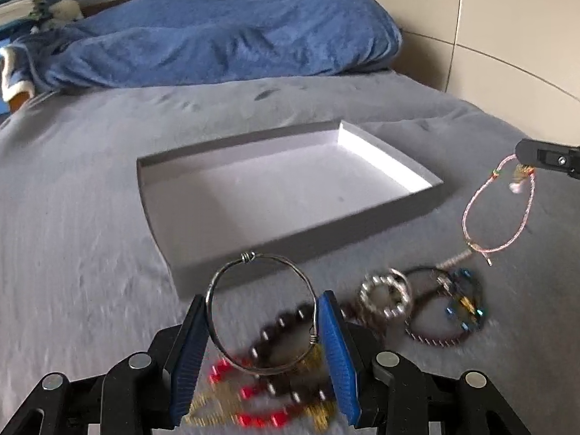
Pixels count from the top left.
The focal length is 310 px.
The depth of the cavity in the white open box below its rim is 0.035 metres.
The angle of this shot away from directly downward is 53 deg.
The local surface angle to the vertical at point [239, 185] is 88 deg.
